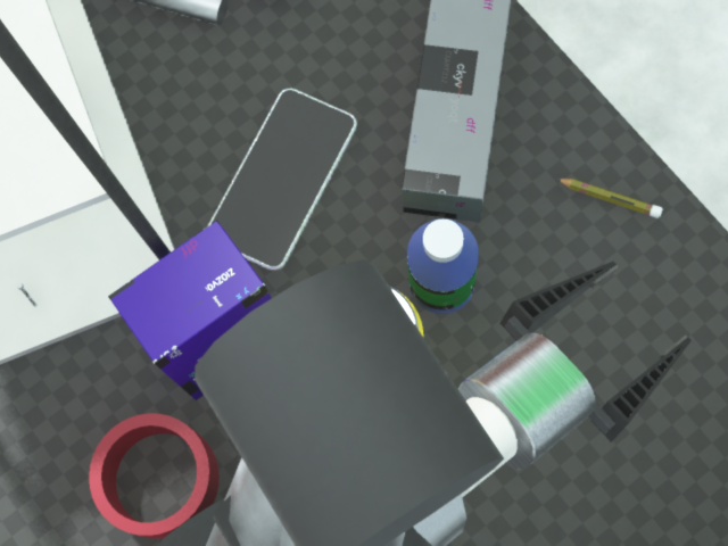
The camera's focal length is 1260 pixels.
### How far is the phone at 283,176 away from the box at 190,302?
approx. 22.0 cm

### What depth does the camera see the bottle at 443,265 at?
approx. 95.5 cm

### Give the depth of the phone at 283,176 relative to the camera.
approx. 108.9 cm

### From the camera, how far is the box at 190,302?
approx. 90.3 cm

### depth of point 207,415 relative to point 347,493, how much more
approx. 53.3 cm

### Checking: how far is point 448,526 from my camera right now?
approx. 72.1 cm

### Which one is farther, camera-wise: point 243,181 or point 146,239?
point 243,181

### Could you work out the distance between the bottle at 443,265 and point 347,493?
approx. 45.6 cm

